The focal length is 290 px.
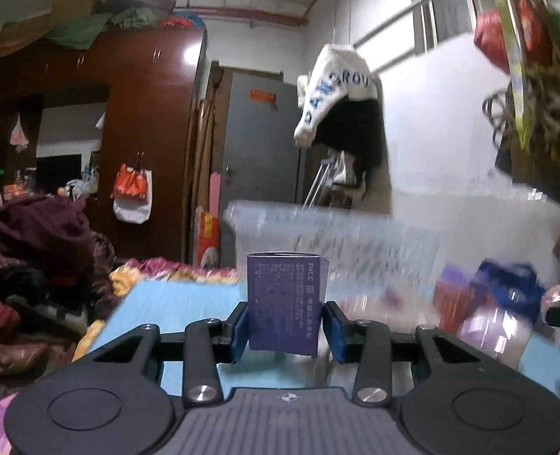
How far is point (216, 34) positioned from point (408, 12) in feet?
7.785

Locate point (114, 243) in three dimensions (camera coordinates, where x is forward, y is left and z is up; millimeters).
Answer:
(2213, 1450, -119)

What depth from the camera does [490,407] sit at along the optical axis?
42 millimetres

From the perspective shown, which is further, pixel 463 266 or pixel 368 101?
pixel 368 101

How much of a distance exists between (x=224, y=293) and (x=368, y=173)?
4.525 ft

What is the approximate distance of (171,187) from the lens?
7.525 feet

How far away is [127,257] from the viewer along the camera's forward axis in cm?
225.7

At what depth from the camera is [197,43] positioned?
2138 mm

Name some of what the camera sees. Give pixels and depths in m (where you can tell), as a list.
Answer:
- white garment (336, 89): 1.254 m
- purple carton (285, 297): 0.133 m
- clear plastic storage bin (325, 235)

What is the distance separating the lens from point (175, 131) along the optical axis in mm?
2233

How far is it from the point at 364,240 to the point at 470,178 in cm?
85.6

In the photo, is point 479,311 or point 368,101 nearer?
point 479,311

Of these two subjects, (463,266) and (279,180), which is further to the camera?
(279,180)

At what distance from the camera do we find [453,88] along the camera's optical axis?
0.914m

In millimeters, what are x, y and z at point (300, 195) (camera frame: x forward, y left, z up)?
(2928, -204, 325)

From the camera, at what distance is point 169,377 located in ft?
0.662

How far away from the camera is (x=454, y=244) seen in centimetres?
93.5

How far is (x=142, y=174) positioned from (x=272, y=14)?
7.569ft
